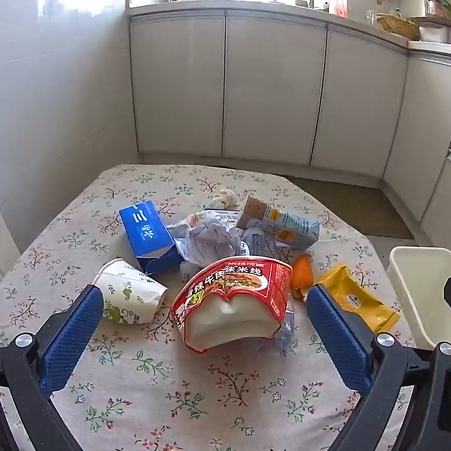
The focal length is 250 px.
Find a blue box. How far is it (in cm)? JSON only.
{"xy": [152, 245], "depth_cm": 32.9}
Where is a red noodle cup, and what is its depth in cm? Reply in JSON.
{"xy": [237, 297], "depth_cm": 20.6}
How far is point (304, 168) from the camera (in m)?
1.073
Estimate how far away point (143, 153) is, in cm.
115.5
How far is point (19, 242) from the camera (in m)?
0.482
